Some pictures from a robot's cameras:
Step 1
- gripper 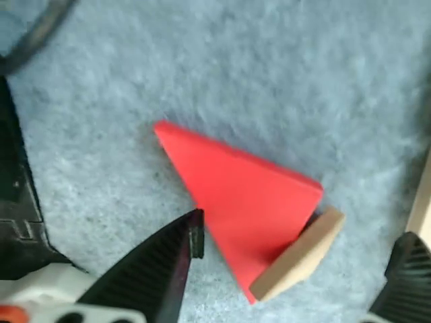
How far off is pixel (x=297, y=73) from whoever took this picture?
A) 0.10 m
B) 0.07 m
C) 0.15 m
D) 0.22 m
A
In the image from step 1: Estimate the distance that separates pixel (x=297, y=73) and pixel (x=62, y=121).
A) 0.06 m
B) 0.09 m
B
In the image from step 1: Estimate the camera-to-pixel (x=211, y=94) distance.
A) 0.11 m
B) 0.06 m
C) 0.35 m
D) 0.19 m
A
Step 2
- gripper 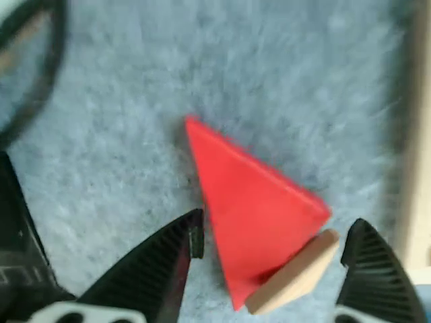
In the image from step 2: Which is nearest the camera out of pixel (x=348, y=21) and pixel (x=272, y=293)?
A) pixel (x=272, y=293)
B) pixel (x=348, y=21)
B
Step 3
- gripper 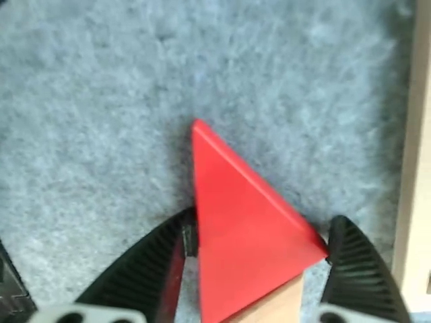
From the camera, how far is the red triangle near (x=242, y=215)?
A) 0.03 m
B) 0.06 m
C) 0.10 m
C
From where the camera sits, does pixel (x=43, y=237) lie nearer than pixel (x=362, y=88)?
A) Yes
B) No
B
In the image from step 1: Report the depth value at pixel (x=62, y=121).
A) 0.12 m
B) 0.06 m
A
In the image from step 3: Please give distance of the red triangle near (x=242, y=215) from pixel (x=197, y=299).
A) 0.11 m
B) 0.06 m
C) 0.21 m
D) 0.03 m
B
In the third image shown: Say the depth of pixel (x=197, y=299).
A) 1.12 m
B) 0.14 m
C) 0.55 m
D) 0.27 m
B
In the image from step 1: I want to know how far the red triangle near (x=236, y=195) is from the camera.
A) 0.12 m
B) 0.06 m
A
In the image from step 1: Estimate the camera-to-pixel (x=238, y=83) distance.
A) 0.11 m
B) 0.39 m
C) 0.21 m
A
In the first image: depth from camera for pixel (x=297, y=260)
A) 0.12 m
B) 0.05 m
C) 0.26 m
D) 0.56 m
A
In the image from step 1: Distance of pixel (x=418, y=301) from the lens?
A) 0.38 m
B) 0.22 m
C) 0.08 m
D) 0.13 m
C
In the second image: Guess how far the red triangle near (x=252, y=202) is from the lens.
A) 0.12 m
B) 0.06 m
A
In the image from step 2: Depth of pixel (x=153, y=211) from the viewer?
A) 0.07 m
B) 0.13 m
B
